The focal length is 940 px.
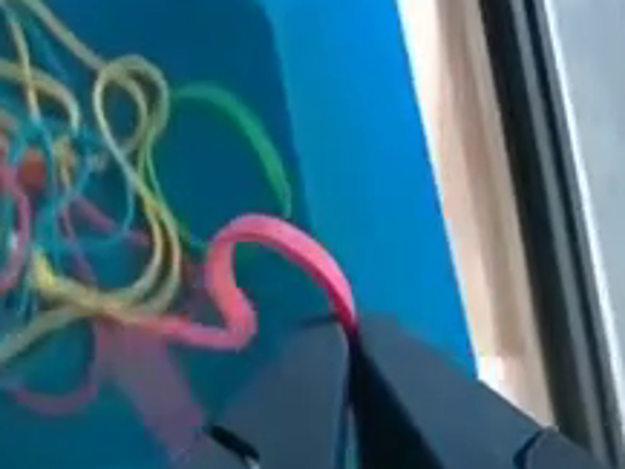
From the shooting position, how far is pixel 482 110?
1.328 feet

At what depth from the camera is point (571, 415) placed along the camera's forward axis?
39.6 centimetres

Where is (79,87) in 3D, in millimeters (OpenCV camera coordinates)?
(-81, -51, 319)

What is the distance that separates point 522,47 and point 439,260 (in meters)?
0.140

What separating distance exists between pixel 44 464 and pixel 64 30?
0.145m

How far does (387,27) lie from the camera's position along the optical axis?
0.311 metres

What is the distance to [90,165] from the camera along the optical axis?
0.311 meters

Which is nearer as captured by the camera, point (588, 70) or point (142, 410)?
point (142, 410)

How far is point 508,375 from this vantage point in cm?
39.0

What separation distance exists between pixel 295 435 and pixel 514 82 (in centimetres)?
35.1

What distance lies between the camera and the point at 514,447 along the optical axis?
0.073 metres

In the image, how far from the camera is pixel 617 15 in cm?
175.0

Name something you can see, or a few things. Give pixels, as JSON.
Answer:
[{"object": "red rubber band", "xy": [275, 231]}]

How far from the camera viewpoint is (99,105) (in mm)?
316

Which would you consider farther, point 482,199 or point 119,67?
point 482,199

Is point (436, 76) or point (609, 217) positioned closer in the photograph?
point (436, 76)

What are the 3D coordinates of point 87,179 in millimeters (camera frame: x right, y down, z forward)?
(-75, -19, 310)
